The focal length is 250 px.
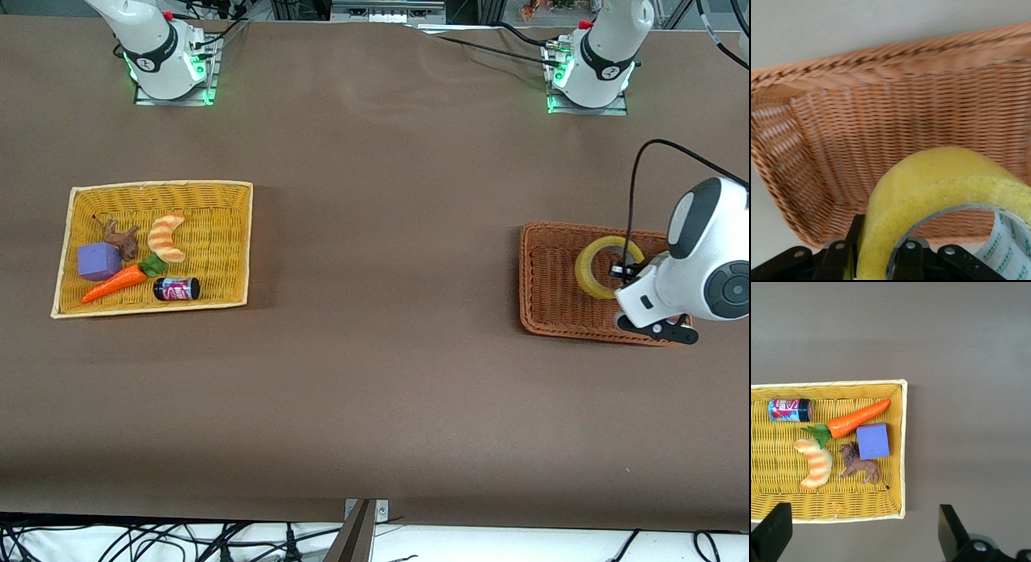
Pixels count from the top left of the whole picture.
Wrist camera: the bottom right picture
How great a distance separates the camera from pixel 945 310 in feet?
1.711

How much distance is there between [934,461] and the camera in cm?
57.8

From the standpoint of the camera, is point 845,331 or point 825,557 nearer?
point 845,331

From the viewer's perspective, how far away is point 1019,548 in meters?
0.629

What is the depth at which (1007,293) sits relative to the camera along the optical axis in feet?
1.712

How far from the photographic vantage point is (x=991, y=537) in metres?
0.619

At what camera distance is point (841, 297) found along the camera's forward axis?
50.6 centimetres

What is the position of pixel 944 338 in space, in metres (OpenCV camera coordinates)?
(0.112, -0.177, 0.531)

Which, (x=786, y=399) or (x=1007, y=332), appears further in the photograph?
(x=1007, y=332)

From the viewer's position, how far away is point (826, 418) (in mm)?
543

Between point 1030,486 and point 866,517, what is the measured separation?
15.51 inches

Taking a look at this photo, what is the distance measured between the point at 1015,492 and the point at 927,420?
0.915ft

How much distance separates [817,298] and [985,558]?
1.778 feet

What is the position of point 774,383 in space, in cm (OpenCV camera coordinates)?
(-25.1, -8.4, 52.9)

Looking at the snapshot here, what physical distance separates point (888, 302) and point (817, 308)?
14.9 centimetres

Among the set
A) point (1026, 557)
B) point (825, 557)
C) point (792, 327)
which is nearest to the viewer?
point (1026, 557)

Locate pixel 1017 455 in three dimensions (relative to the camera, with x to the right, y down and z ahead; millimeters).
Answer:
(292, 76, 585)

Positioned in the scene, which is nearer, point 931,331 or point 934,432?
point 931,331

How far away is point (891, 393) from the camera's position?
0.521 m

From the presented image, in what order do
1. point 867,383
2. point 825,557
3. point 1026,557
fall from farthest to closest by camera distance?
point 825,557, point 867,383, point 1026,557

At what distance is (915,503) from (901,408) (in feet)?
0.797

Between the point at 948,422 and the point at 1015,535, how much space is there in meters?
0.337

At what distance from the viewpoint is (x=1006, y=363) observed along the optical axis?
0.547 meters
